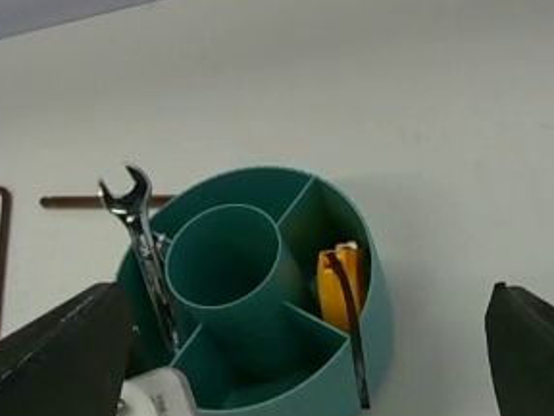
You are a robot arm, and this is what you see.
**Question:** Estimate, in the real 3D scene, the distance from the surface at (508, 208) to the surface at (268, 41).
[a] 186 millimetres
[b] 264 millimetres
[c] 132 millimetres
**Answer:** [b]

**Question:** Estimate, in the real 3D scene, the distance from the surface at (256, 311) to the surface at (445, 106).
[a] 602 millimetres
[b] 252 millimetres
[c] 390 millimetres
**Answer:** [b]

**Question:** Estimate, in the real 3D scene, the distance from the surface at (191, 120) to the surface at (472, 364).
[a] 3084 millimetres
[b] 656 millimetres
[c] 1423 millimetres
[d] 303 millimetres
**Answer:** [d]

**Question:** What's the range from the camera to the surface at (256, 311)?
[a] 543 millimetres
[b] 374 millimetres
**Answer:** [b]

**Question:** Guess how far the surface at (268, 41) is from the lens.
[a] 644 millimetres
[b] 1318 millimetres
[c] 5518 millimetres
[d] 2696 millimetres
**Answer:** [a]

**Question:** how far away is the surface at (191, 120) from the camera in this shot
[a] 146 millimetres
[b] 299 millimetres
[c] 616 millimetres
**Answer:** [c]

